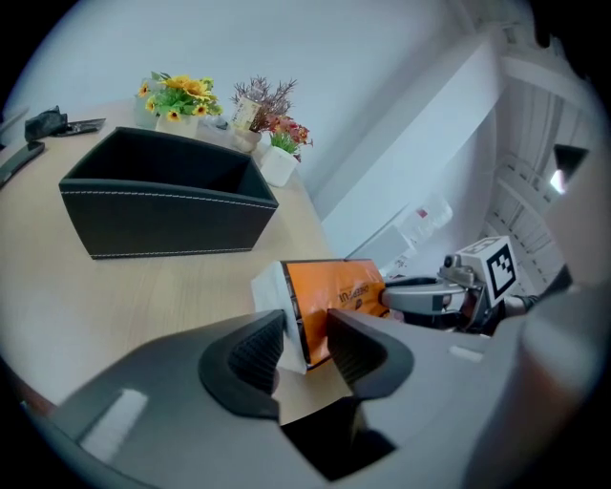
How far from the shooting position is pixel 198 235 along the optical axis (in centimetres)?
13.3

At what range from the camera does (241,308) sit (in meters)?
0.150

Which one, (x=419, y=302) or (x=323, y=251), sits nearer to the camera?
(x=419, y=302)

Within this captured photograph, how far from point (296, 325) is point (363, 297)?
82mm

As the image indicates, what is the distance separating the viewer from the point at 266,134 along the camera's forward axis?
0.683 m

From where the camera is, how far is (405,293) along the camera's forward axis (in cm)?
14.4

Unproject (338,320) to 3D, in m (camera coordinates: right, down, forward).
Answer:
(0.021, 0.050, 0.084)

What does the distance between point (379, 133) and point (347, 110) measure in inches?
9.55

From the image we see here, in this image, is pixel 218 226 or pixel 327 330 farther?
pixel 218 226

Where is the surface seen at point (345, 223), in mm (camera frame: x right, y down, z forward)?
(283, -133, 1011)

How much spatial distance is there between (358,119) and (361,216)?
0.648 meters

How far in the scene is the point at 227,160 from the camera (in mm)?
188

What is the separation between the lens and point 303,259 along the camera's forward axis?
274 mm

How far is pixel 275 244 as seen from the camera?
253 mm

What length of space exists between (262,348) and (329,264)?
0.080m

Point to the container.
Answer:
[162, 211]

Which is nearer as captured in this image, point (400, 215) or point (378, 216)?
point (378, 216)

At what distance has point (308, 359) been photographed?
0.298 ft
